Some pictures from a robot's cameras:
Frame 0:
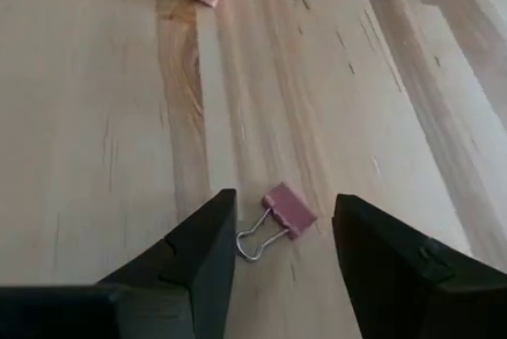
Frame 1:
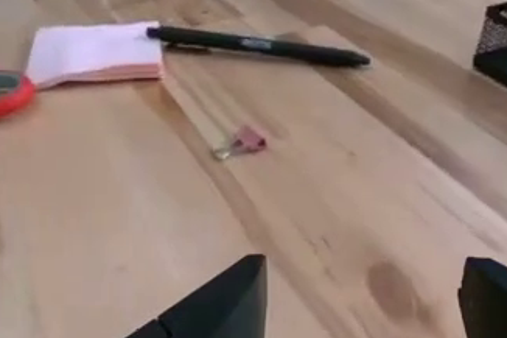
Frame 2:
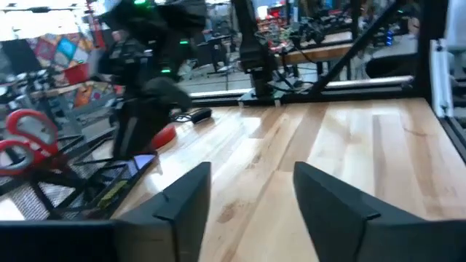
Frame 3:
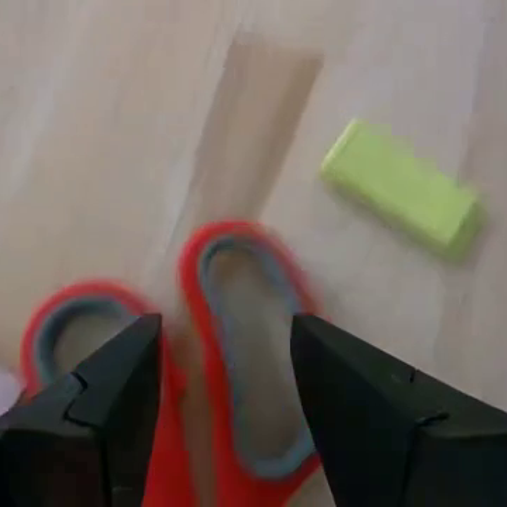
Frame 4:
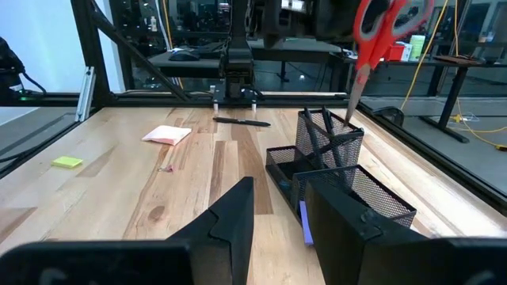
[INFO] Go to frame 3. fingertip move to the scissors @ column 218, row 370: left 0.3 centimeters, down 1.5 centimeters and forward 0.8 centimeters
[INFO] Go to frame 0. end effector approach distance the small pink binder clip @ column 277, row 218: 1.3 centimeters
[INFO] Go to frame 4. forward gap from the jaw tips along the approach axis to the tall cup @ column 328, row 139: 23.9 centimeters
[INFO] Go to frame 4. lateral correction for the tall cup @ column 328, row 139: right 8.6 centimeters
